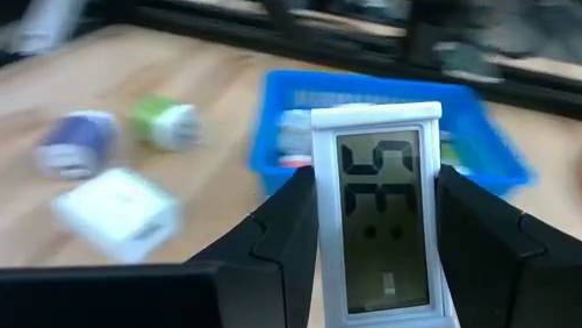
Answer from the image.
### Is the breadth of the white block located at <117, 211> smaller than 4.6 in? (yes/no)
Yes.

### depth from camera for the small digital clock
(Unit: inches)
3.8 in.

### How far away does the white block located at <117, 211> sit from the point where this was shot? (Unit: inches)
7.6 in.

